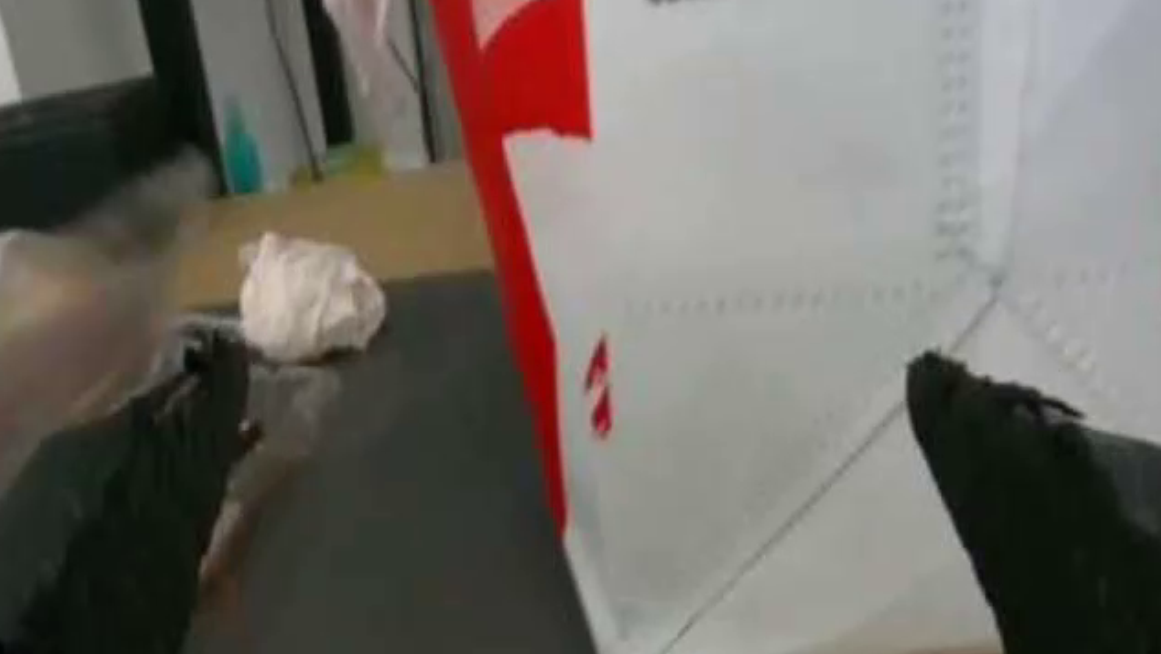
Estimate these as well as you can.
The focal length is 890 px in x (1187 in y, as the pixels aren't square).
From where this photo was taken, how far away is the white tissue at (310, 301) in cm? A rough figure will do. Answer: approximately 51cm
